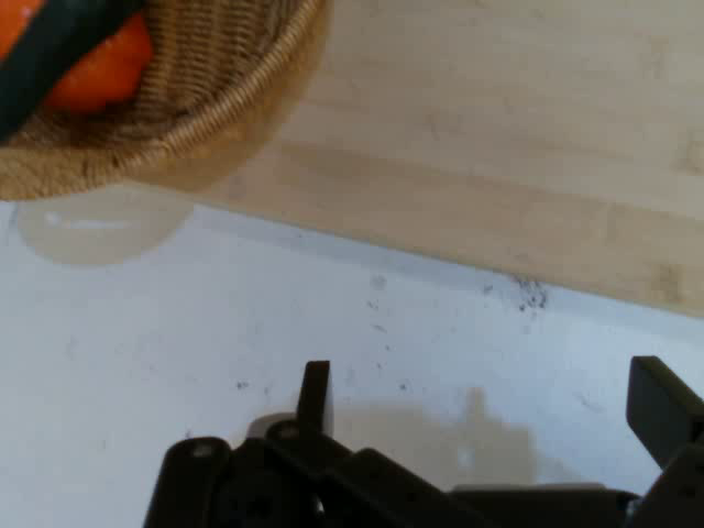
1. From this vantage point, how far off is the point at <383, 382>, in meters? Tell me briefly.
In this image, the depth of the point at <383, 382> is roughly 0.361 meters.
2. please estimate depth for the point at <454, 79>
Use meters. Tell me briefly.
Along the camera's viewing axis, the point at <454, 79> is 0.388 meters out.
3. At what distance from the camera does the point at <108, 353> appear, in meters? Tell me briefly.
The z-distance from the camera to the point at <108, 353> is 0.395 meters.
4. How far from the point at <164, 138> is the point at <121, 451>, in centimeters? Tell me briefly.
The point at <164, 138> lies at a distance from the point at <121, 451> of about 18.5 centimeters.
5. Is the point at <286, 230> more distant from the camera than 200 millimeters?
Yes
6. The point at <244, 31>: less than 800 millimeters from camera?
Yes
